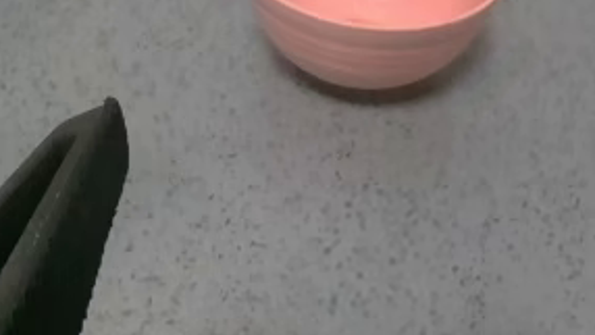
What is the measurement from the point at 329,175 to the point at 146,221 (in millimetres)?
94

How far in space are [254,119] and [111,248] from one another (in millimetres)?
109

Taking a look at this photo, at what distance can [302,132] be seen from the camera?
1.218ft

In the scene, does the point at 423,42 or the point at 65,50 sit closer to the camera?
the point at 423,42

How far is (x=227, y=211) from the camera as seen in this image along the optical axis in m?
0.332

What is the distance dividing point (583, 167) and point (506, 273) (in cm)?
9.0

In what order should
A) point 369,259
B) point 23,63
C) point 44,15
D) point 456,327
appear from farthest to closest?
point 44,15, point 23,63, point 369,259, point 456,327

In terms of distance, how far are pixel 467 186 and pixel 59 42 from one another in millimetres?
260

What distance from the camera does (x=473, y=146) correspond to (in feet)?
1.205

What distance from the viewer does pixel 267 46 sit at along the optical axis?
0.423 metres

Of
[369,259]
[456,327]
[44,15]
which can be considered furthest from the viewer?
[44,15]

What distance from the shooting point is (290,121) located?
1.234ft

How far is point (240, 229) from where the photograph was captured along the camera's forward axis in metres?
0.324

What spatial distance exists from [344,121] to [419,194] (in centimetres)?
6.4

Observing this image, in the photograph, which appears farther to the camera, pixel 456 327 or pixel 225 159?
pixel 225 159

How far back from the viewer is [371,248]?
0.318m

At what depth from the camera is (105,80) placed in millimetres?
397

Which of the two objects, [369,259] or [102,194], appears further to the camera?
[369,259]

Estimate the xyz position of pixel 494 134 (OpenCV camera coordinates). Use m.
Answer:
(0.110, -0.019, 0.374)

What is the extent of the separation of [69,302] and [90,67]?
1.089ft

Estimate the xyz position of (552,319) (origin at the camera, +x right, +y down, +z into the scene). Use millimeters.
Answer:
(113, 67, 295)

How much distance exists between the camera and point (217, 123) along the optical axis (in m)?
0.374

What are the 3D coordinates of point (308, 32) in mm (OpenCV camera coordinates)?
(6, -68, 341)
